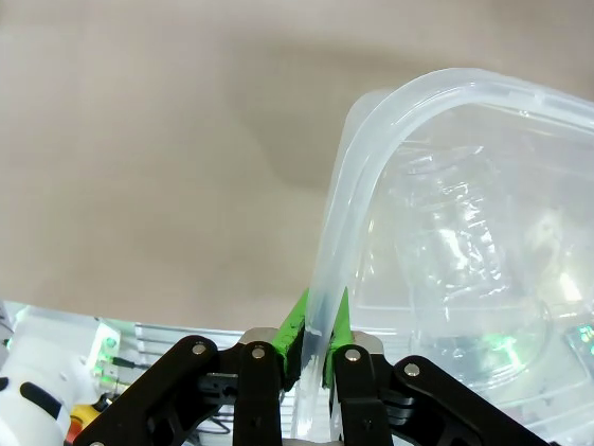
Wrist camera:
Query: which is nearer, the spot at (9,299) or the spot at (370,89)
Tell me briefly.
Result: the spot at (370,89)
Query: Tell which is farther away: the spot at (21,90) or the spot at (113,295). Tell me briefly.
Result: I'd go with the spot at (113,295).
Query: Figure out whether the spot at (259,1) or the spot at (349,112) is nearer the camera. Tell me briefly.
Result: The spot at (259,1) is in front.
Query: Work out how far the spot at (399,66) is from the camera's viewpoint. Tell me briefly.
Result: 269 millimetres or so.
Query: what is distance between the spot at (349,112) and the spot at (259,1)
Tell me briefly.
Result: Just about 106 millimetres.
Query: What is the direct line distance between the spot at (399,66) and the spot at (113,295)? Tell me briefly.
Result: Somewhere around 324 millimetres.
